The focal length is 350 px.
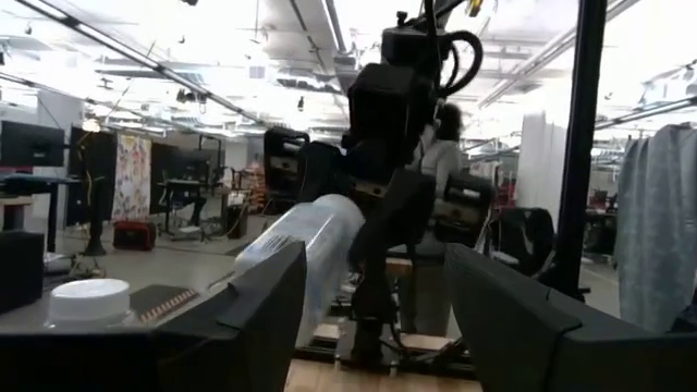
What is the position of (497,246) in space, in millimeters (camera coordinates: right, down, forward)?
(1163, 380, 2789)

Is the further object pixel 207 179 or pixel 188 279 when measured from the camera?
pixel 207 179

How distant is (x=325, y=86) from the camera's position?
16.778 ft

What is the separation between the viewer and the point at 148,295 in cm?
293.0

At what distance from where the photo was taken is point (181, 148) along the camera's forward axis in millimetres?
5106

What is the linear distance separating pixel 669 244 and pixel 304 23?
148.77 inches

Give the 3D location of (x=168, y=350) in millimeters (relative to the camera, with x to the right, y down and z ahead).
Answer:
(-19, 16, 37)

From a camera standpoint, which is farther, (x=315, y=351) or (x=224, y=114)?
(x=224, y=114)

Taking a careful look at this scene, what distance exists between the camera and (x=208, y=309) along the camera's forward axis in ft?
0.210

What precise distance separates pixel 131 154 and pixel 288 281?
18.505 ft

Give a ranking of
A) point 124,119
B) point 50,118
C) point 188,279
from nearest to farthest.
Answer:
1. point 188,279
2. point 50,118
3. point 124,119

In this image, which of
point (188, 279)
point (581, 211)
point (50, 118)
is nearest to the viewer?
point (581, 211)

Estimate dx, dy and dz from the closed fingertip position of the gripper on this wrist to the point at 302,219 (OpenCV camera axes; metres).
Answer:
(-0.035, -0.008, 0.073)

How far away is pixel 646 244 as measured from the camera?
7.438ft

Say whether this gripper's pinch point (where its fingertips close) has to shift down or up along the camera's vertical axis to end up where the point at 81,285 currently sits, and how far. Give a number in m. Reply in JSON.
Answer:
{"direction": "down", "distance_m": 0.050}

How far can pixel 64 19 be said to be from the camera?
3.927 metres

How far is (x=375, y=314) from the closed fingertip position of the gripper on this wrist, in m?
0.622

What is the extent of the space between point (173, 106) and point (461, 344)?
552.4 centimetres

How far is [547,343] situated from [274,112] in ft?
18.280

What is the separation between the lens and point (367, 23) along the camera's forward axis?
12.131 ft

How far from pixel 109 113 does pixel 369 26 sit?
3775 millimetres

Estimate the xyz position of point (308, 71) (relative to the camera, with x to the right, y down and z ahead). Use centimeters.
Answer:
(-60.0, -182.4, 503.7)

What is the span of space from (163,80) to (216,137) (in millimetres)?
1061

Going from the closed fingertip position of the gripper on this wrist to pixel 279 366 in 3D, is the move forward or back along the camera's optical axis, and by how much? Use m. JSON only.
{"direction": "back", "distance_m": 0.032}

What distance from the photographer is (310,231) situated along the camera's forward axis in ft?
0.569

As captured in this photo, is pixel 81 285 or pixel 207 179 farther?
pixel 207 179

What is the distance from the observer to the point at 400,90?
0.815ft
